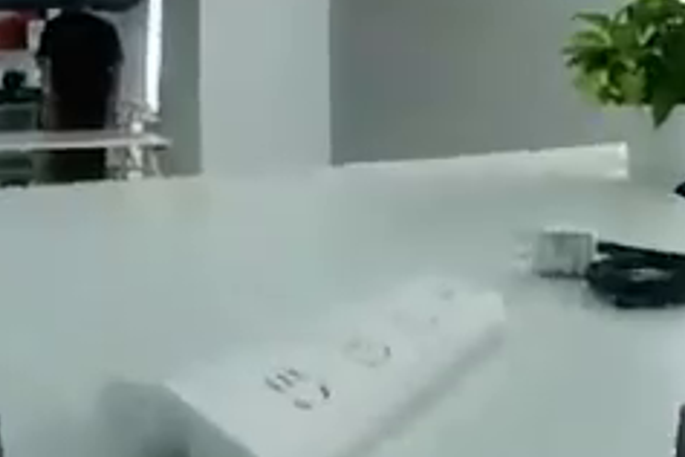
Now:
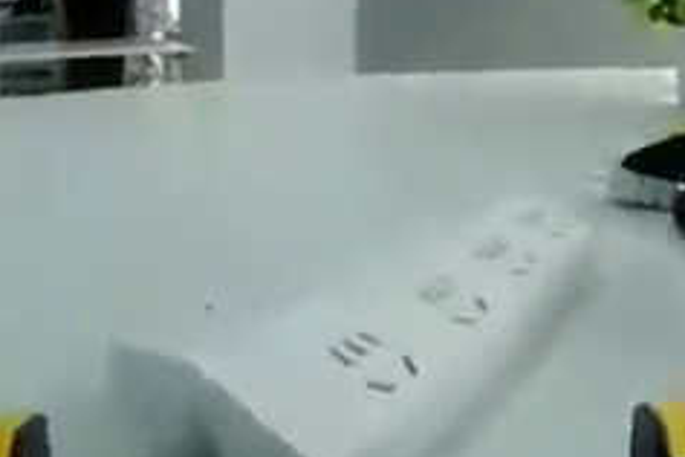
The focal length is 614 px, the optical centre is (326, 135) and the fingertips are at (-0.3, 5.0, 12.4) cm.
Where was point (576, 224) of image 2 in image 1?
[484, 288]
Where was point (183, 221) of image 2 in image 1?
[164, 295]
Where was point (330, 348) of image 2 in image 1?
[267, 379]
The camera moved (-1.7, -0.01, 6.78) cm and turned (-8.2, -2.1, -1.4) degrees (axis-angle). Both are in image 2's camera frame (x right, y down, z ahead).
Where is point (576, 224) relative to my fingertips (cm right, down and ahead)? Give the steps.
Same point in image 1: (484, 288)
Lens distortion: too large to triangulate
Estimated depth: about 27.4 cm
Right of the camera: about 12.0 cm
Down from the camera: about 4.2 cm
Offset = (right, down, depth) - fingertips = (12.0, 4.2, 27.4) - (-0.3, 5.0, 12.4) = (12.3, -0.8, 15.0) cm
If I closed now, would that point be between the fingertips? no
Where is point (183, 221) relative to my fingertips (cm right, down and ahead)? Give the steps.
Same point in image 1: (164, 295)
Lens distortion: too large to triangulate
Estimated depth: about 35.4 cm
Right of the camera: about -8.5 cm
Down from the camera: about 5.1 cm
Offset = (right, down, depth) - fingertips = (-8.5, 5.1, 35.4) - (-0.3, 5.0, 12.4) = (-8.2, 0.1, 23.0) cm
If I closed now, would that point be between the fingertips? no
